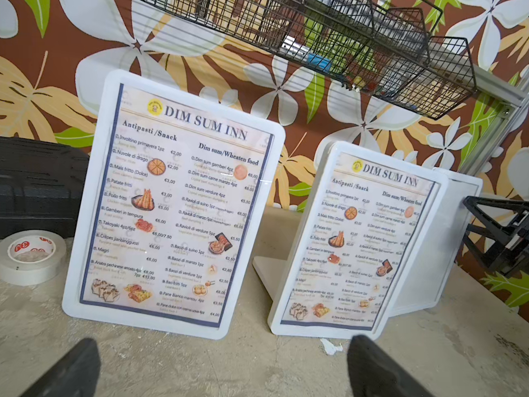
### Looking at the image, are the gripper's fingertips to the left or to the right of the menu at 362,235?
left

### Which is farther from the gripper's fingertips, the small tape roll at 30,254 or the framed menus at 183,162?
the small tape roll

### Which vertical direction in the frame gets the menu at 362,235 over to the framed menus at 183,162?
up

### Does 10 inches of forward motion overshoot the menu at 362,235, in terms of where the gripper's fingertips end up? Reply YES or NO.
YES

